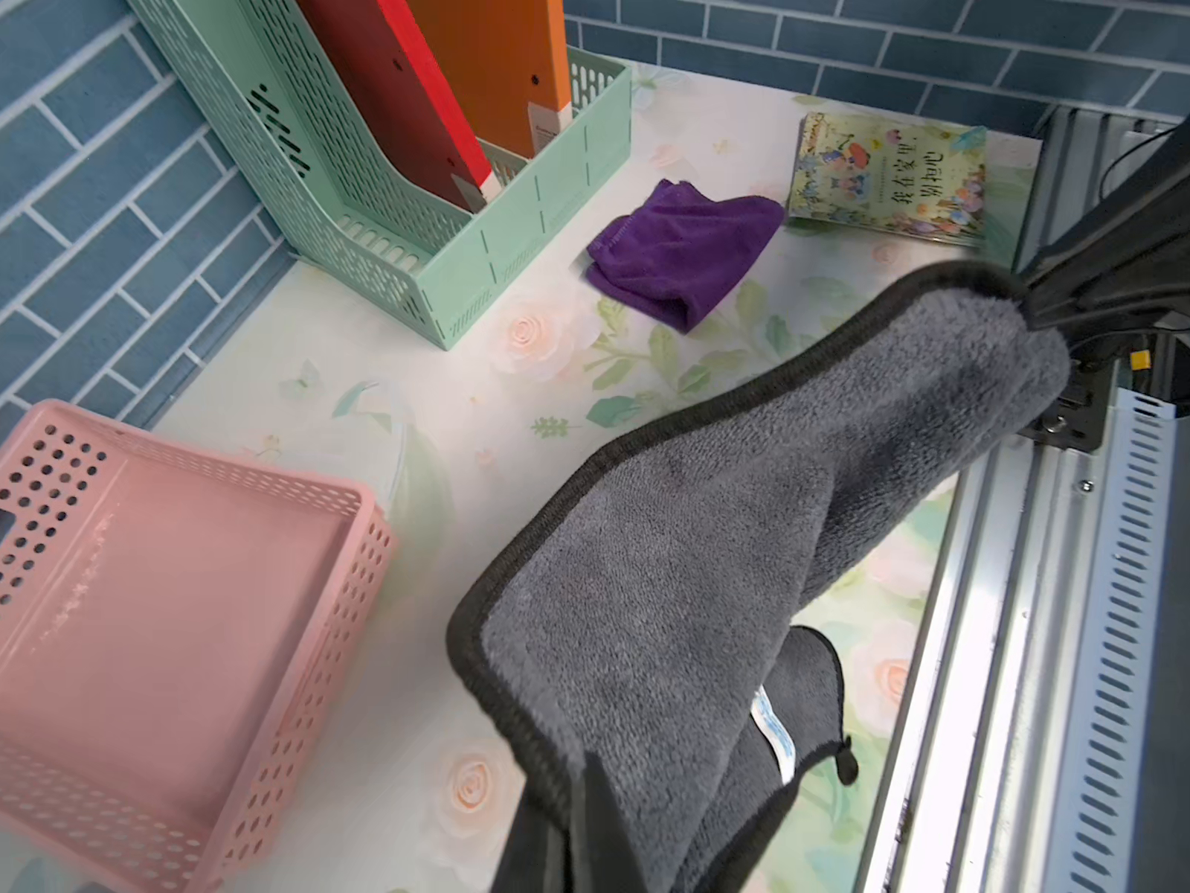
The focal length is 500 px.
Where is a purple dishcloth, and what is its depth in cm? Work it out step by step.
Position in the image: (673, 255)
Edges: (643, 203), (732, 287)
Size in the image = √((732 − 643)² + (287 − 203)²) = 122 px
Physical size ≈ 12.7 cm
Distance from the camera = focal length × physical size ÷ size in the image = 500 × 12.7 ÷ 122 = 52.0 cm
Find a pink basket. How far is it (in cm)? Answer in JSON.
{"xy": [113, 640], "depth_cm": 41.0}
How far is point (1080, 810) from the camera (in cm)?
31.1
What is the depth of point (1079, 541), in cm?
37.2
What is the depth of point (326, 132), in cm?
49.1
